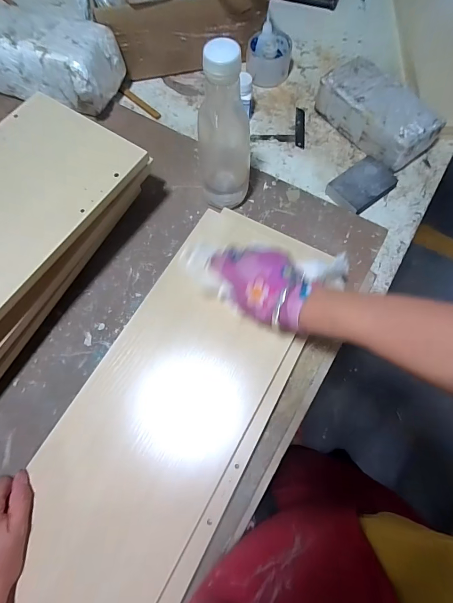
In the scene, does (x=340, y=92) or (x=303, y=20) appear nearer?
(x=340, y=92)

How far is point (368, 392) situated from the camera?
1295mm

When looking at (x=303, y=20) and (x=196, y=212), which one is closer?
(x=196, y=212)

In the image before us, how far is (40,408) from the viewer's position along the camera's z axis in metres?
0.437

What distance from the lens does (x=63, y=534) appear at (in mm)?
357

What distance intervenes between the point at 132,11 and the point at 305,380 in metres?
0.686

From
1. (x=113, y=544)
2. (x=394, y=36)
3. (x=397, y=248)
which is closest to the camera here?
(x=113, y=544)

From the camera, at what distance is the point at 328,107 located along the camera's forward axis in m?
0.599

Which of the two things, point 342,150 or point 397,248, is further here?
point 342,150

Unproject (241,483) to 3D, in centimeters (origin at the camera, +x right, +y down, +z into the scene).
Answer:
(1.9, 22.6, 40.3)

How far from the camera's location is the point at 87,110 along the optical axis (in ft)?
1.942

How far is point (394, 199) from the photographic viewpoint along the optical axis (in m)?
0.564

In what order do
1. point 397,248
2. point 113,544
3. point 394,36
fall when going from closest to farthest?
point 113,544, point 397,248, point 394,36

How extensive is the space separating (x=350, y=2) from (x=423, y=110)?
0.431 m

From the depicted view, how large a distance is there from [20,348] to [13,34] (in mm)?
509

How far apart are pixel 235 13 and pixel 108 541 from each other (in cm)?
84.5

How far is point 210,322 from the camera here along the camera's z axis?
0.425 metres

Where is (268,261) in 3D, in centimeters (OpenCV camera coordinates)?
(4.8, -4.5, 37.0)

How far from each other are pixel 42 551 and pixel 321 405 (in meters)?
1.122

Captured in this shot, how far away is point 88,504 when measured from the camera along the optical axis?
1.200 feet

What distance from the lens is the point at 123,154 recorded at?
16.89 inches

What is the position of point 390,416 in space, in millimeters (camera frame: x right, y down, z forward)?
(638, 451, 1267)

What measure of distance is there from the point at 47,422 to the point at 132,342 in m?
0.158
